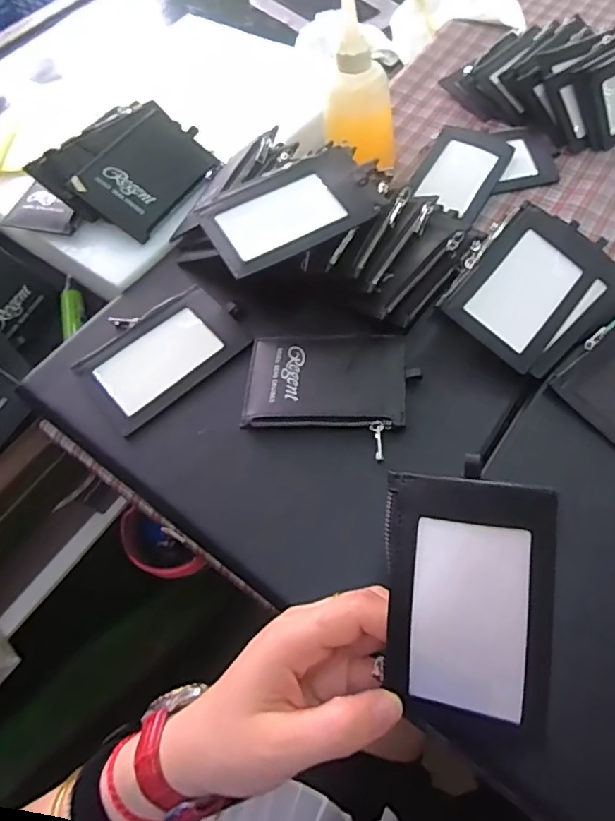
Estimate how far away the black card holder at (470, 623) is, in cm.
24.1
